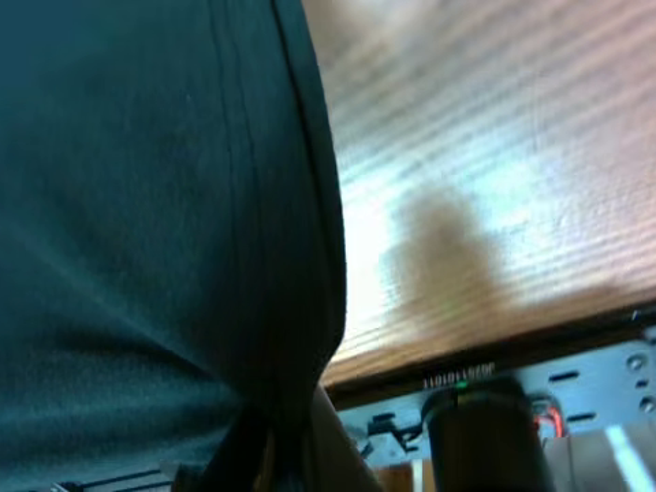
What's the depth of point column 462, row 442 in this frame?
It's 24.7cm away.
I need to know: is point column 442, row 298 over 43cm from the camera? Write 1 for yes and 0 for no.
0
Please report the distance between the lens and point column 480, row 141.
Approximately 22.1cm.
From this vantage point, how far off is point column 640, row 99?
That's 20.6cm.
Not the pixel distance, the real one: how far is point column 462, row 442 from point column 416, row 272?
My estimate is 9.5cm.
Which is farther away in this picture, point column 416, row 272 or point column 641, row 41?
That's point column 416, row 272.
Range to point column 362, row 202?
24.4cm from the camera.
